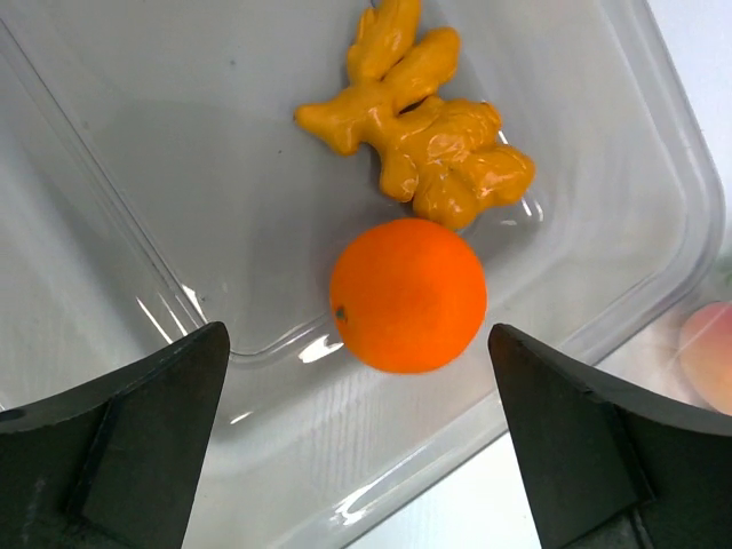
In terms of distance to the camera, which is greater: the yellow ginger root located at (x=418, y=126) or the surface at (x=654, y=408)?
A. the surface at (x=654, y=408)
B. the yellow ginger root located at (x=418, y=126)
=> B. the yellow ginger root located at (x=418, y=126)
